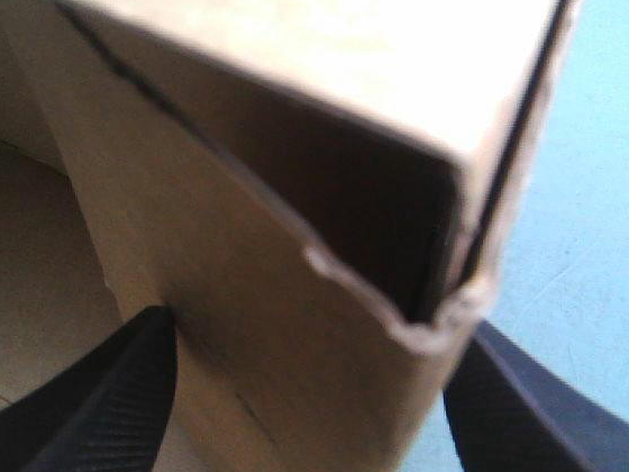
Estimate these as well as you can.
Operator: What margin of depth does the spot at (x=594, y=141) have over the spot at (x=539, y=302)? [centimeters] Answer in JSON.
Robot: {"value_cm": 6.0}
Operator: How far does the spot at (x=163, y=338) sit from the spot at (x=283, y=339)? [centimeters] Answer in JSON.
Robot: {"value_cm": 3.3}
Operator: depth from camera for the spot at (x=149, y=391)
[centimeters] Answer in JSON.
Robot: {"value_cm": 10.5}
Operator: What distance separates the spot at (x=283, y=339) from the camera? [centimeters] Answer in JSON.
Robot: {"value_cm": 8.9}
Operator: the depth at the spot at (x=163, y=338)? [centimeters] Answer in JSON.
Robot: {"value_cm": 11.1}
